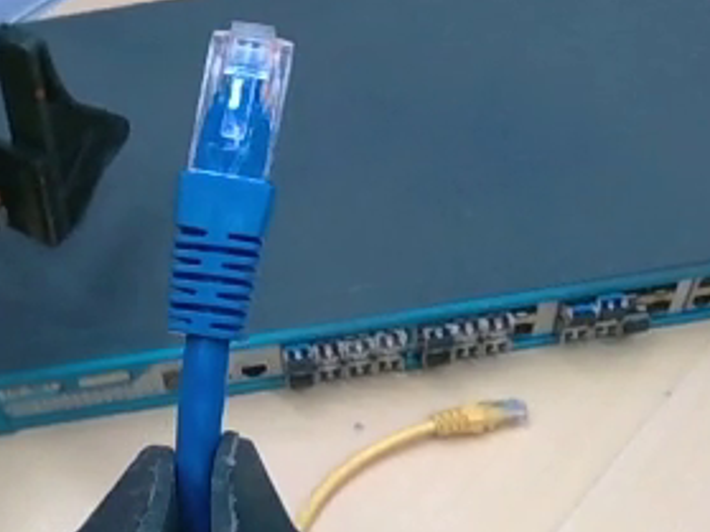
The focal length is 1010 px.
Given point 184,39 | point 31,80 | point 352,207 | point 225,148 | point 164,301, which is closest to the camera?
point 225,148

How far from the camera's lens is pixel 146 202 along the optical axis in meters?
0.525

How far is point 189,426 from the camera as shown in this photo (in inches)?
5.39

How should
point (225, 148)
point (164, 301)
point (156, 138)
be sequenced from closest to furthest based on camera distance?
1. point (225, 148)
2. point (164, 301)
3. point (156, 138)

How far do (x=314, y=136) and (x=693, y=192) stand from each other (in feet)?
0.640

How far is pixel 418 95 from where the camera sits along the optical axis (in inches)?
22.80

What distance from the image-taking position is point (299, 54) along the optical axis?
61.0cm

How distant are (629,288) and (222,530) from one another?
40.9 centimetres

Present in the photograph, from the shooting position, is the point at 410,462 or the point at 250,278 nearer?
the point at 250,278

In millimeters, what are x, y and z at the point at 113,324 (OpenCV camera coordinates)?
(-115, 28, 467)

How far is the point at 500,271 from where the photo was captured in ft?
1.591

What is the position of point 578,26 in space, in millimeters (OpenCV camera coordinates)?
(129, -139, 616)

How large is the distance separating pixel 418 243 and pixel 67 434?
19.5 cm

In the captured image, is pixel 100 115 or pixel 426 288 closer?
pixel 100 115

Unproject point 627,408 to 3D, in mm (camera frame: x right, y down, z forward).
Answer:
(126, 67, 485)

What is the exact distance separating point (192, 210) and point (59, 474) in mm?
362

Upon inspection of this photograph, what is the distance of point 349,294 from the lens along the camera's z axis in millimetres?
478

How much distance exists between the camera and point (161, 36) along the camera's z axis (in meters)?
0.631

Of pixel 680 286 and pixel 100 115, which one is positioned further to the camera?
pixel 680 286

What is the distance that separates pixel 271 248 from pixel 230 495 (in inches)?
15.23

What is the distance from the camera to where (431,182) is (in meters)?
0.529

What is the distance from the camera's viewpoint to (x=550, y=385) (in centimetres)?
49.4

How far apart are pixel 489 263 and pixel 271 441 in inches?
5.26
